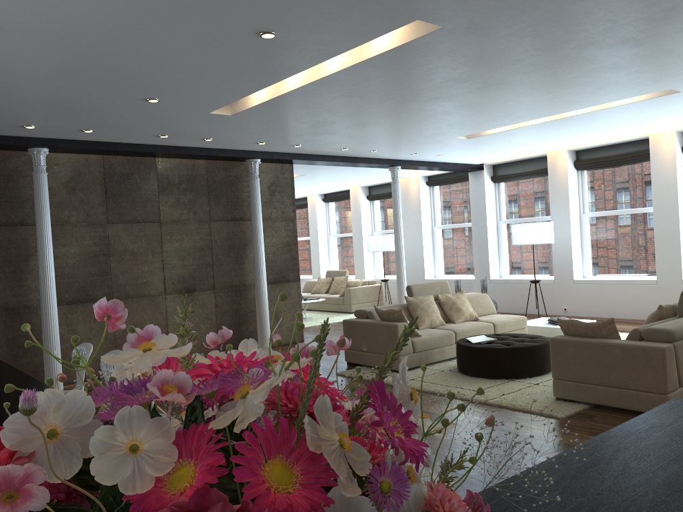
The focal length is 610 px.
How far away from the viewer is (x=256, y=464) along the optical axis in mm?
374

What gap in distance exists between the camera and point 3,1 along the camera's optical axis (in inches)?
134

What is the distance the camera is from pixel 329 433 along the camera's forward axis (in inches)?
16.3

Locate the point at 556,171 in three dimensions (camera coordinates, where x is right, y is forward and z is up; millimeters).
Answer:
(3912, 11072, 1546)

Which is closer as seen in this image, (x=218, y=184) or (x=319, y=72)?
(x=319, y=72)

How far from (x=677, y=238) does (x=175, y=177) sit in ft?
25.2

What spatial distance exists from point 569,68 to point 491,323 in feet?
12.3

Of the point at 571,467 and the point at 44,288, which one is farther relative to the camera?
the point at 44,288

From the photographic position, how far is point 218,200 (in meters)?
9.03

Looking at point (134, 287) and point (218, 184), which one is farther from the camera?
point (218, 184)

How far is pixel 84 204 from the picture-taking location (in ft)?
25.7

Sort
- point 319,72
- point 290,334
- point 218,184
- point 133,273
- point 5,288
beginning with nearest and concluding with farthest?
1. point 319,72
2. point 5,288
3. point 133,273
4. point 218,184
5. point 290,334

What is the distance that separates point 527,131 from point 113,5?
646 cm

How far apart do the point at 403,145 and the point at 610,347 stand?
5.05 metres

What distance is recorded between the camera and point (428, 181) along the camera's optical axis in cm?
1385

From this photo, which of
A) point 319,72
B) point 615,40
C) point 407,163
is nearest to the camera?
point 615,40

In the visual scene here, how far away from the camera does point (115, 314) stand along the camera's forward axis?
57cm

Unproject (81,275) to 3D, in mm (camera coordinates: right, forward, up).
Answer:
(-3301, 7778, -249)

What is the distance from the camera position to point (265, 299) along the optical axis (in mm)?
9125

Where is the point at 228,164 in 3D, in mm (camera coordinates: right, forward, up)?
(-1694, 9143, 1365)

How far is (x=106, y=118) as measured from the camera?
637cm

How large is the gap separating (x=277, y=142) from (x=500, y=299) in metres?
6.09

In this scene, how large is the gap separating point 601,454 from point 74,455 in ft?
4.86
